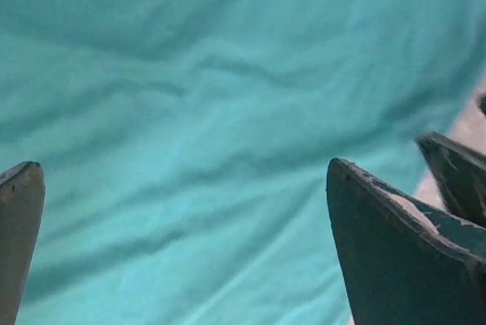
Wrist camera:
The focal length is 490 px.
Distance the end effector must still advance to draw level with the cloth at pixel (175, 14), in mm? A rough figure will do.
approximately 98 millimeters
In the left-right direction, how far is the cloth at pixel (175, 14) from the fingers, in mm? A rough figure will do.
left: 3 millimeters
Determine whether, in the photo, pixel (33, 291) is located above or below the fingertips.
below
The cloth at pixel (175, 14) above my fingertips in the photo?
yes
